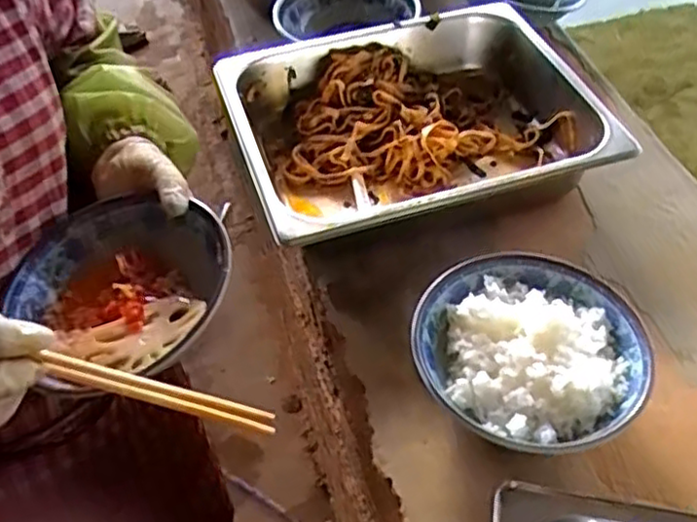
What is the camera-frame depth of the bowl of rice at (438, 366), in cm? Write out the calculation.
Edges: (410, 352), (653, 352)
Actual size parallel to the image plane ≈ 17.7 cm
Apparent size = 653 − 410 = 243 px
Focal length ≈ 700 px
Depth = focal length × actual size ÷ apparent size = 700 × 17.7 ÷ 243 = 51.0 cm
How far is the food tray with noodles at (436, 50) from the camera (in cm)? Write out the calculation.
Edges: (241, 157), (588, 85)
Actual size parallel to the image plane ≈ 33.5 cm
Apparent size = √((588 − 241)² + (157 − 85)²) = 354 px
Depth = focal length × actual size ÷ apparent size = 700 × 33.5 ÷ 354 = 66.2 cm
